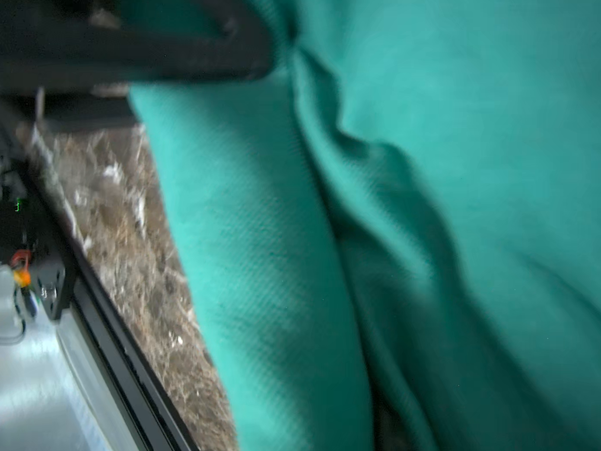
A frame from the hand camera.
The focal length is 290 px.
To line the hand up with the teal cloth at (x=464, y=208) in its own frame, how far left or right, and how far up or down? Right: 3.5 cm, up: 6.2 cm.
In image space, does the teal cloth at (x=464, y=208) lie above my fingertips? Yes.
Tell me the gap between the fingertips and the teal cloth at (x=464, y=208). 7.3 cm.
